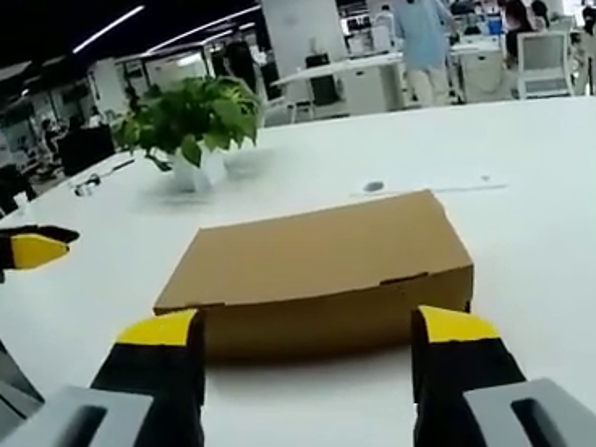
- pixel x=464, y=353 depth estimate: 0.083 m
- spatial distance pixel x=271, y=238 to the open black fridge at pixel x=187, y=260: Open black fridge not visible
- pixel of the box: x=313, y=268
